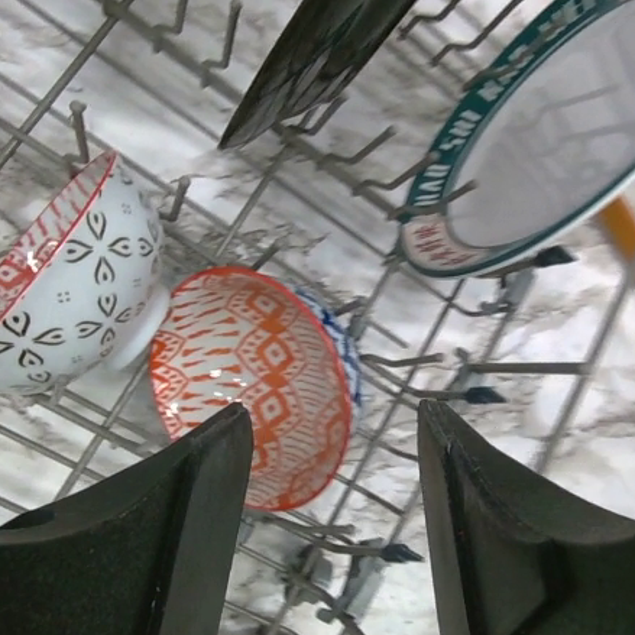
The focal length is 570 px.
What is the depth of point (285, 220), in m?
0.356
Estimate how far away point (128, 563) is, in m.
0.069
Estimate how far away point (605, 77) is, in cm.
27.4
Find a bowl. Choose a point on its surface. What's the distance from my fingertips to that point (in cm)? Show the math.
Where the fingertips would meet: at (333, 413), depth ~ 14.9 cm
Bowl: at (74, 298), depth ~ 20.2 cm
Forward = object depth - fingertip depth = 20.2 - 14.9 = 5.3 cm
Right of the fingertips ~ -9.6 cm
Down from the fingertips ~ -3.4 cm
Total distance = sqrt(forward**2 + right**2 + down**2) = sqrt(5.3**2 + (-9.6)**2 + (-3.4)**2) = 11.5 cm
